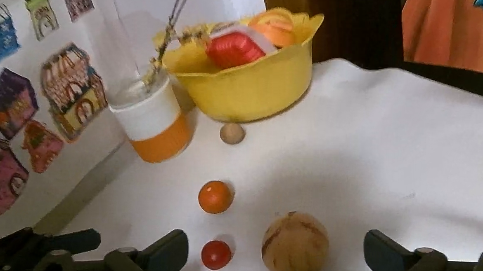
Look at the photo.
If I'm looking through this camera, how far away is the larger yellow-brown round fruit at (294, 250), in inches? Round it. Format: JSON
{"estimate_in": 8}

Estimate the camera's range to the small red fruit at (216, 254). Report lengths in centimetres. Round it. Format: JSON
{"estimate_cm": 24}

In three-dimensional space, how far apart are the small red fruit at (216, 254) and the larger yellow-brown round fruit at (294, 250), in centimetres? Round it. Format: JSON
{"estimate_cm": 7}

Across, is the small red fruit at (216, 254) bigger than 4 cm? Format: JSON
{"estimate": false}

